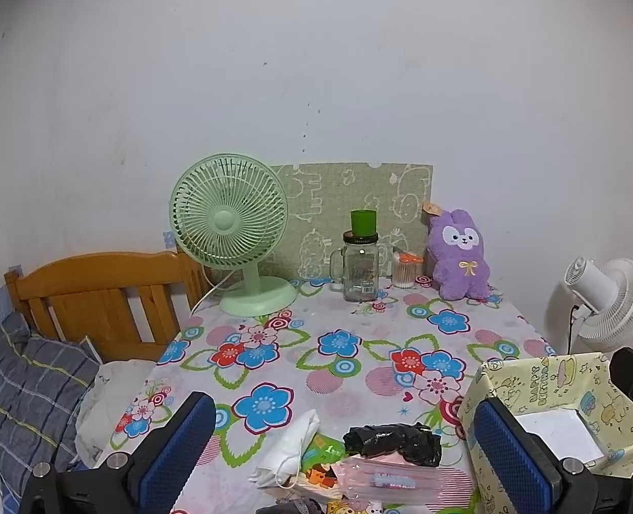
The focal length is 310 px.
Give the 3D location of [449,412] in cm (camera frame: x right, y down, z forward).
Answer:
(16.8, 19.4, 33.6)

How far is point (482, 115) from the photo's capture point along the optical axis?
63.8 centimetres

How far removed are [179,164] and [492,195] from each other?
784 millimetres

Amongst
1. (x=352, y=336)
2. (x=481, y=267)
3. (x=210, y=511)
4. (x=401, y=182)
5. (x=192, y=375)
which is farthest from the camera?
(x=401, y=182)

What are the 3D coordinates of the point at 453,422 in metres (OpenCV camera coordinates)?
(0.168, 0.201, 0.319)

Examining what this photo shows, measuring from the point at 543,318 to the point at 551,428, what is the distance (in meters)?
0.689

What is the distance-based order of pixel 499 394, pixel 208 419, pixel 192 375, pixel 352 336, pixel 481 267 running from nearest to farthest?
1. pixel 208 419
2. pixel 499 394
3. pixel 192 375
4. pixel 352 336
5. pixel 481 267

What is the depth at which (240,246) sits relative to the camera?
0.542 meters

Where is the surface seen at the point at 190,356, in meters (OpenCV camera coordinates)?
(-0.223, 0.165, 0.493)

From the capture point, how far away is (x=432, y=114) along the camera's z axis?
0.650 meters

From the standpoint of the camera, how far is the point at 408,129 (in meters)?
0.667

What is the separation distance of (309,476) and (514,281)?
2.590 ft

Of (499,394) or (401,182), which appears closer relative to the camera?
(499,394)

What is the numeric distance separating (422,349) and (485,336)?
0.431ft

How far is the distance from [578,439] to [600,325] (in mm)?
544

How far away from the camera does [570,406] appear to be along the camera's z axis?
275 mm

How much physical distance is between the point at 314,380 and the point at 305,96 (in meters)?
0.594

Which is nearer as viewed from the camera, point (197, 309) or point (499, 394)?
point (499, 394)

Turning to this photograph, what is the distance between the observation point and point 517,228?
0.720 meters

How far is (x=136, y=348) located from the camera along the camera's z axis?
33.34 inches

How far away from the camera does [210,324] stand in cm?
59.5

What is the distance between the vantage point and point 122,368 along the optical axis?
1.951 ft

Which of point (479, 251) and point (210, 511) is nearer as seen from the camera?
point (210, 511)
